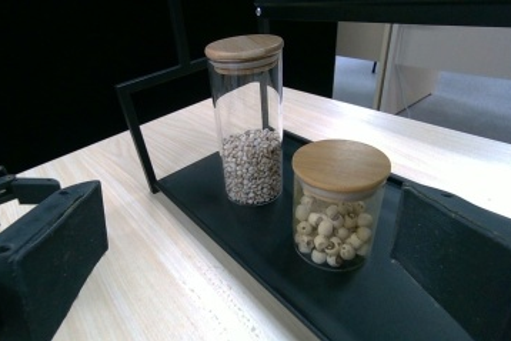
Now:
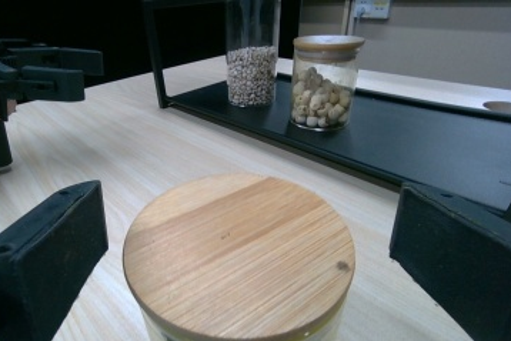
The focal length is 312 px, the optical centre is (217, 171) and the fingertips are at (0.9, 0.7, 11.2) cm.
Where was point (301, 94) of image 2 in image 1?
[305, 221]
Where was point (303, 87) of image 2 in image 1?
[307, 210]
